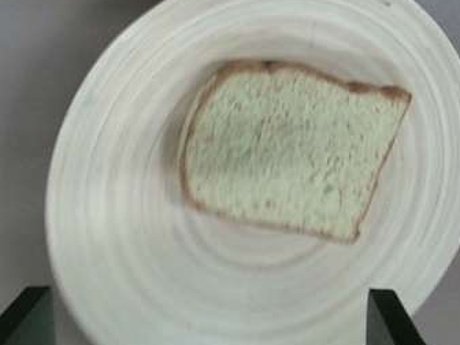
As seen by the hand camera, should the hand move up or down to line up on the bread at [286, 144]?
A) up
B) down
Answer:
A
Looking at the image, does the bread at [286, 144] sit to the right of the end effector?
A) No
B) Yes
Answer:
B
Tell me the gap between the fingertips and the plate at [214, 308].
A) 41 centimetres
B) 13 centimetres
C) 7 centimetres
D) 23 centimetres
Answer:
D
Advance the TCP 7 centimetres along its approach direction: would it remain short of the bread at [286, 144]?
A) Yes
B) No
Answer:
A
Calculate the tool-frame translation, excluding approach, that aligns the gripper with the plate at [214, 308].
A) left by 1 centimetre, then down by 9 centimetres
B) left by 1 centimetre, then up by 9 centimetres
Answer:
A
